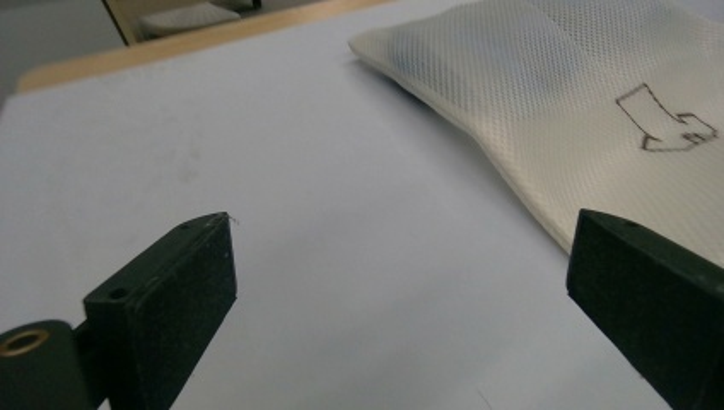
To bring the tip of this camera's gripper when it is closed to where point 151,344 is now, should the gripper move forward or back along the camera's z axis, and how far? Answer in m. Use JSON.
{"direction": "back", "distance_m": 0.050}

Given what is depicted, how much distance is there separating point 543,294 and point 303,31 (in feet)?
1.08

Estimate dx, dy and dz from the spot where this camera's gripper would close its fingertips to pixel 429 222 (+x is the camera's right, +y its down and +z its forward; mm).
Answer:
(28, 2, 94)

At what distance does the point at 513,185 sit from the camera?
8.27 inches

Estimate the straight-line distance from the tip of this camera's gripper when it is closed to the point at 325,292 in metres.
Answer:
0.08

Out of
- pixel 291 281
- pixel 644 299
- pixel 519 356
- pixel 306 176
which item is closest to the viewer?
pixel 644 299

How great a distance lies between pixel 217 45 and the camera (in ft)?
1.19

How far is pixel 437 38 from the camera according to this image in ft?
0.86

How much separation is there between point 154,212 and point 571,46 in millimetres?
307

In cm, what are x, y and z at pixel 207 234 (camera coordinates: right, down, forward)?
(-3.4, 0.7, 8.2)

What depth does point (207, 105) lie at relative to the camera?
293 mm

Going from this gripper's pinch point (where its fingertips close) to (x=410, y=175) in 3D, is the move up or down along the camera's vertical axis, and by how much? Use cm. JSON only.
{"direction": "up", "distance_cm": 2.6}

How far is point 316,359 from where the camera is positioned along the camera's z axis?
0.526 ft

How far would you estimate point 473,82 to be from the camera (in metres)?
0.24

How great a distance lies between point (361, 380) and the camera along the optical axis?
0.15 metres

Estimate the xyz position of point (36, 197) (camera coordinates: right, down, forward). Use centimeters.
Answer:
(-20.7, -0.5, 23.3)

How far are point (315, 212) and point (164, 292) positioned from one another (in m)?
0.15

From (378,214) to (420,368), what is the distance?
87 mm

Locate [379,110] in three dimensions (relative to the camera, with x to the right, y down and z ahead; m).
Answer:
(0.013, -0.072, 0.280)

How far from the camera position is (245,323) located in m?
0.17

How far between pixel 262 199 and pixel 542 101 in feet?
0.62

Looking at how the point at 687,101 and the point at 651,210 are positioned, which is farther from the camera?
the point at 687,101

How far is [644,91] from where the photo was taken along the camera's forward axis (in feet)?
0.87

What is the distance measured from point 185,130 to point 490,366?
25.1 cm

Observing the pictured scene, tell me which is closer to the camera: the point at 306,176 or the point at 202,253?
the point at 202,253

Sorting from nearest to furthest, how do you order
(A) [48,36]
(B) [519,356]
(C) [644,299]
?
(C) [644,299] < (B) [519,356] < (A) [48,36]

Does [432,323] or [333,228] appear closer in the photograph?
[432,323]
